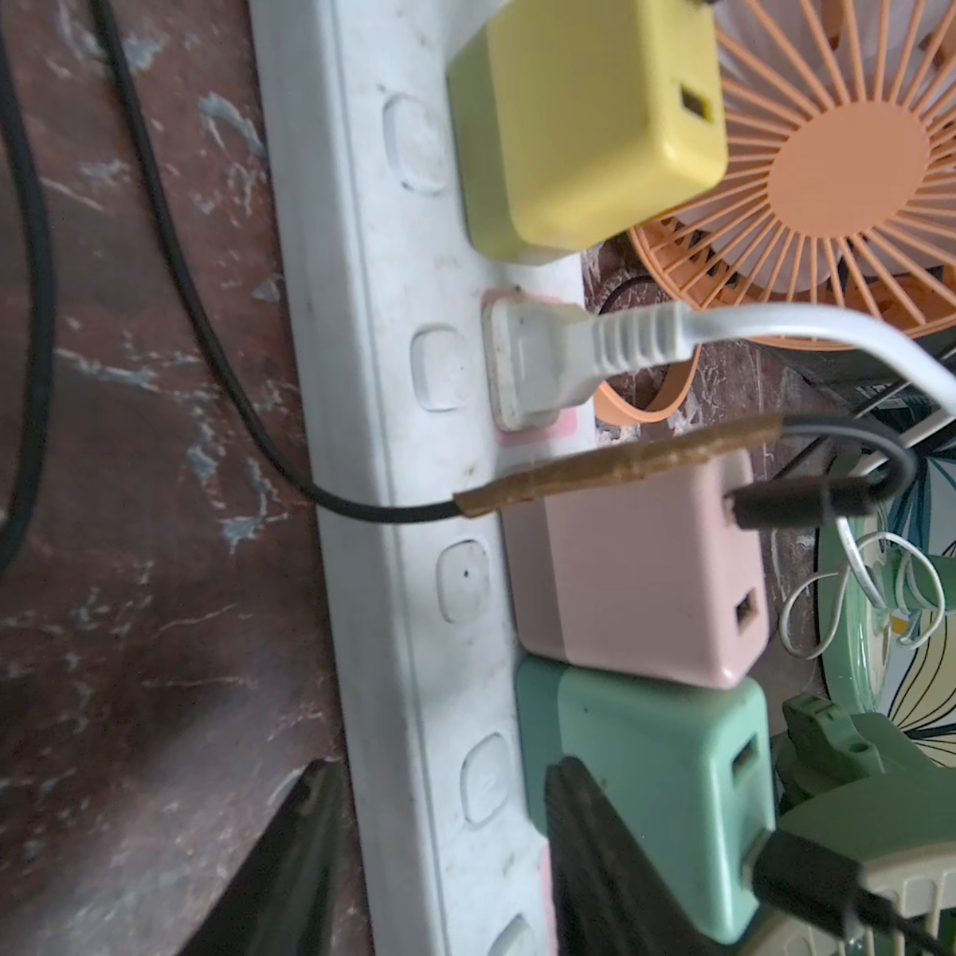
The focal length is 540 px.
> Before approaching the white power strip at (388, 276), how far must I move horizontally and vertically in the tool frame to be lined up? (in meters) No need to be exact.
Left 0.01 meters, up 0.07 meters.
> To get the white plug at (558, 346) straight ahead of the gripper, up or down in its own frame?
Up.
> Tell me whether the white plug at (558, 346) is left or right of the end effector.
Right.
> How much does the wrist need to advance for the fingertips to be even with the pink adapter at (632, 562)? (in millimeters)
20 millimeters.
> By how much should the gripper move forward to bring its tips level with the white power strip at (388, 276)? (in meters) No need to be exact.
0.05 meters.
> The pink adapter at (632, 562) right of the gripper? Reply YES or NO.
YES.
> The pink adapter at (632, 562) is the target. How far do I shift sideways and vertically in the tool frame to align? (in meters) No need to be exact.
Right 0.04 meters, up 0.03 meters.
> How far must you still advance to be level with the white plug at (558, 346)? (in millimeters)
46 millimeters.
